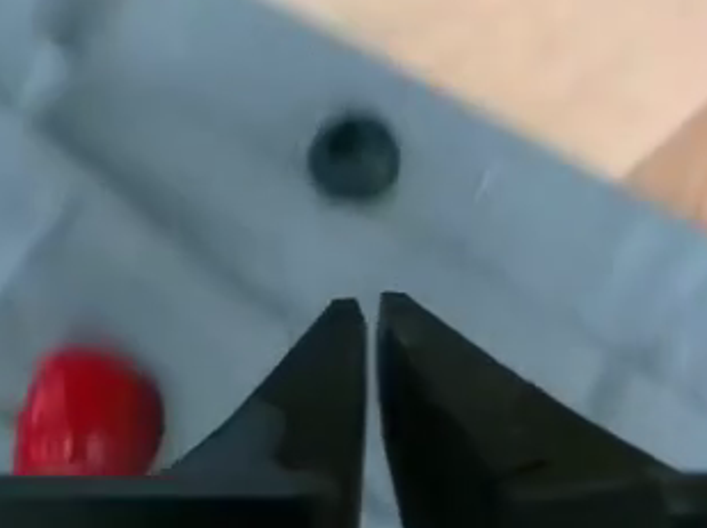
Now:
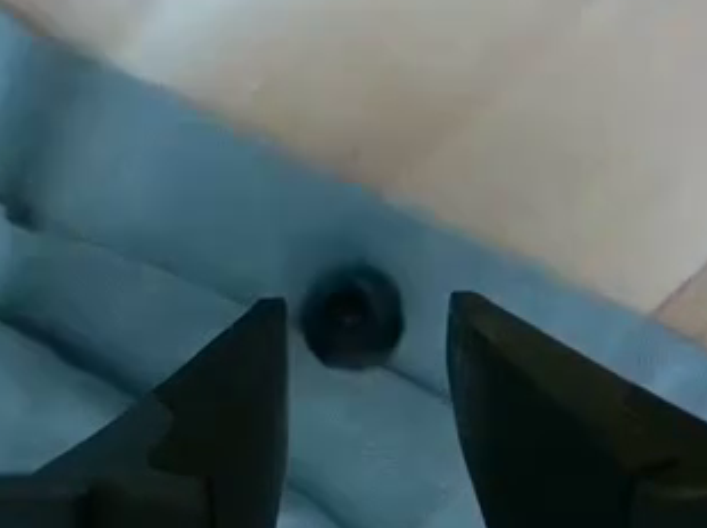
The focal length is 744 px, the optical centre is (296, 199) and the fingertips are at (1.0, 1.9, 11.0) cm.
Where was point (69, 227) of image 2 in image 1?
[112, 66]
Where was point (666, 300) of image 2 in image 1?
[638, 164]
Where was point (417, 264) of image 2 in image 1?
[414, 120]
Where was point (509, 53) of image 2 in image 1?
out of view
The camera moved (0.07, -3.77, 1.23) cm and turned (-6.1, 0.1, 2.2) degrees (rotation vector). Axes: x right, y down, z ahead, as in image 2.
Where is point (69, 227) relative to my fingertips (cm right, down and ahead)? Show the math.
In image 1: (112, 66)
Lens distortion: small
With the camera's turn undone = (112, 66) rotated by (6.1, -0.1, -2.2) degrees = (99, -10)
Disparity in y = -10 − 227 = -237 px
Pixels from centre = -10 − 199 = -209 px
Depth = (focal length × move down − pixels from centre × move ahead) ÷ disparity = (744 × (-3.77) − (-209) × 1.23) ÷ (-237) = (-2804.88 − (-257.07)) ÷ (-237) = -2547.81 ÷ (-237) = 10.8 cm
Right of the camera = (x − centre x) × depth ÷ focal length = (69 − 296) × 10.8 ÷ 744 = -3.3 cm
Down from the camera = (y − centre y) × depth ÷ focal length = (227 − 199) × 10.8 ÷ 744 = 0.4 cm
From the fingertips = (right, down, depth) − fingertips = (-3.3, 0.4, 10.8) − (1.0, 1.9, 11.0) = (-4.3, -1.5, -0.2) cm
Would the fingertips close on that exact spot? maybe
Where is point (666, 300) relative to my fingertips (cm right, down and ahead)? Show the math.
In image 1: (638, 164)
Lens distortion: small
With the camera's turn undone = (638, 164) rotated by (6.1, -0.1, -2.2) degrees = (637, 71)
Disparity in y = 71 − 300 = -229 px
Pixels from centre = 71 − 199 = -128 px
Depth = (focal length × move down − pixels from centre × move ahead) ÷ disparity = (744 × (-3.77) − (-128) × 1.23) ÷ (-229) = (-2804.88 − (-157.44)) ÷ (-229) = -2647.44 ÷ (-229) = 11.6 cm
Right of the camera = (x − centre x) × depth ÷ focal length = (666 − 296) × 11.6 ÷ 744 = 5.8 cm
Down from the camera = (y − centre y) × depth ÷ focal length = (300 − 199) × 11.6 ÷ 744 = 1.6 cm
From the fingertips = (right, down, depth) − fingertips = (5.8, 1.6, 11.6) − (1.0, 1.9, 11.0) = (4.8, -0.3, 0.6) cm
Would the fingertips close on that exact spot? maybe
